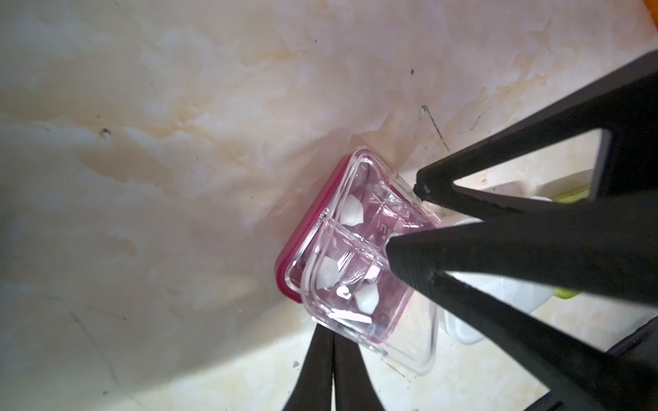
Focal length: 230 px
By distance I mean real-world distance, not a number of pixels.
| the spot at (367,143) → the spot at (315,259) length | 61 millimetres |
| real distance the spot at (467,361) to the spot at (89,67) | 249 millimetres |
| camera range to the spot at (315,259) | 102 millimetres |
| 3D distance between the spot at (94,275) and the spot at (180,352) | 43 millimetres |
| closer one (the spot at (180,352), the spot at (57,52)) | the spot at (57,52) |
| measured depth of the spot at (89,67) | 78 millimetres |
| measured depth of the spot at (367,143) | 119 millimetres |
